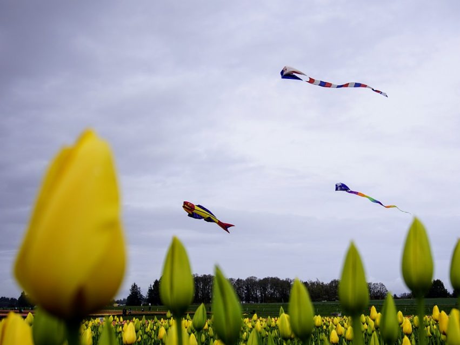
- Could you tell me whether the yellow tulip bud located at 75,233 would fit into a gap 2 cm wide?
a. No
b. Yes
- a
